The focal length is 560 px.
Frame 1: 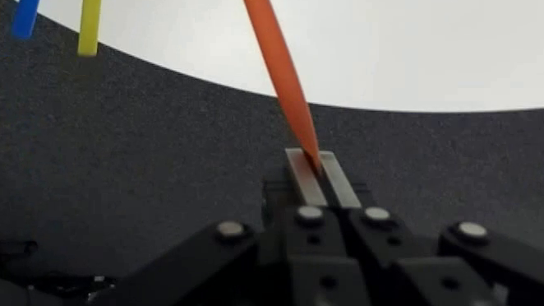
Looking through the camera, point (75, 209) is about 2.6 meters away.
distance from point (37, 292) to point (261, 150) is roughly 2.4 meters
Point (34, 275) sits 3.5 meters from the camera.
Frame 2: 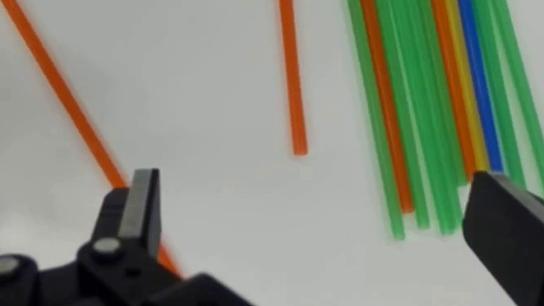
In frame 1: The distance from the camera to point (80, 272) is 3.4 meters.
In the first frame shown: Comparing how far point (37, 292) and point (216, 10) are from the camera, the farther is point (37, 292).
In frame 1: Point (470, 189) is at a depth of 2.2 meters.
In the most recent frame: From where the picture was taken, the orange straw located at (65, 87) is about 0.3 meters away.
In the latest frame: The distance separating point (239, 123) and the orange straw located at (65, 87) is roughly 0.1 meters.
